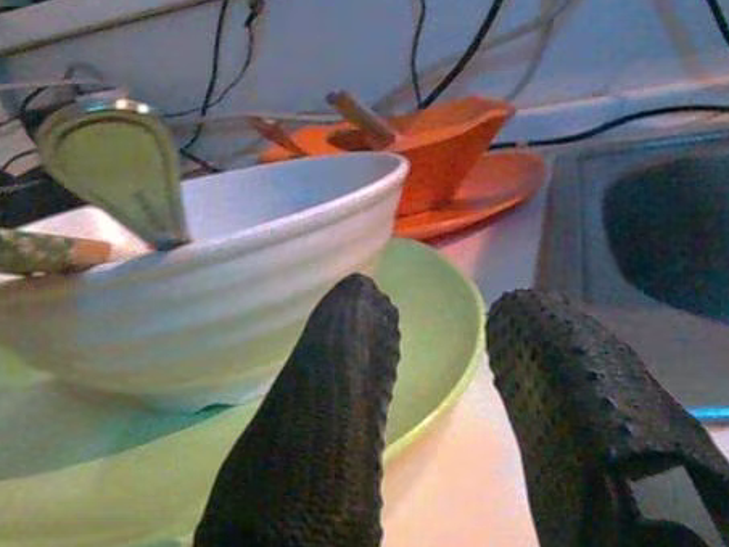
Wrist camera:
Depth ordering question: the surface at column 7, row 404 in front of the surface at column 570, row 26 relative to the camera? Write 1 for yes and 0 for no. 1
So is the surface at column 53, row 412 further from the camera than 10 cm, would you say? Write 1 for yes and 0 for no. 1
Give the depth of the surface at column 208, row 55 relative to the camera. 67.6 cm.
